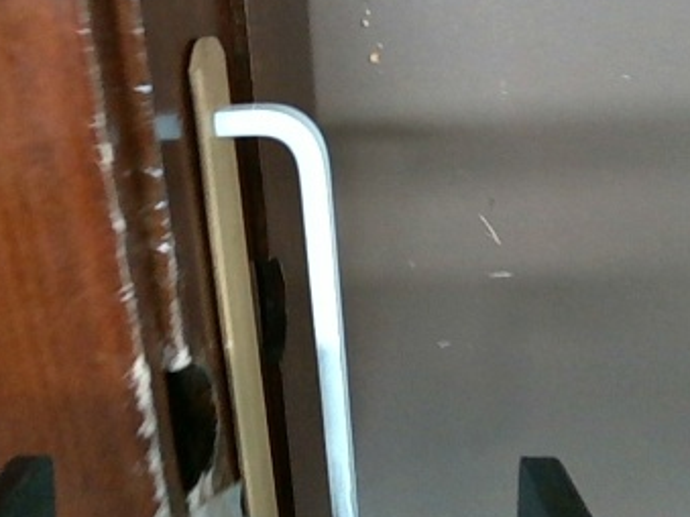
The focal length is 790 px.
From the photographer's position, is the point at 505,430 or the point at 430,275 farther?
the point at 505,430

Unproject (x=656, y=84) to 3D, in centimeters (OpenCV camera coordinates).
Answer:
(14.1, -7.9, 35.0)

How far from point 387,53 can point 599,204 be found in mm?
123

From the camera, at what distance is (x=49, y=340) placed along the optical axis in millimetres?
194

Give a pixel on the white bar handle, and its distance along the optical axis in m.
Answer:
(328,334), 0.239 m

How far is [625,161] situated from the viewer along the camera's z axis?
0.365 meters

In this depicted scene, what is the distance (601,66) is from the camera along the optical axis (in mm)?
350

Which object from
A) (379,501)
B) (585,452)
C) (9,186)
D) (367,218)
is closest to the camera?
(9,186)

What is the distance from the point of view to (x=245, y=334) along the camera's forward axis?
0.242m

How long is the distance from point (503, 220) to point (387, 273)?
64 millimetres

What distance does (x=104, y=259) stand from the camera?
18.4cm

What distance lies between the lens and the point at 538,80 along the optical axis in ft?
1.170

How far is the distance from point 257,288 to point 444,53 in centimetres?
16.5

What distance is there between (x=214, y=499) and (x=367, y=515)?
0.246 meters

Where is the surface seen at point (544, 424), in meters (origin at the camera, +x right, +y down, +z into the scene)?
(0.104, 0.085, 0.421)

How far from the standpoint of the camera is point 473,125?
1.208ft

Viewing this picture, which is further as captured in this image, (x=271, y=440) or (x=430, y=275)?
(x=430, y=275)

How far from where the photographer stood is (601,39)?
346 mm
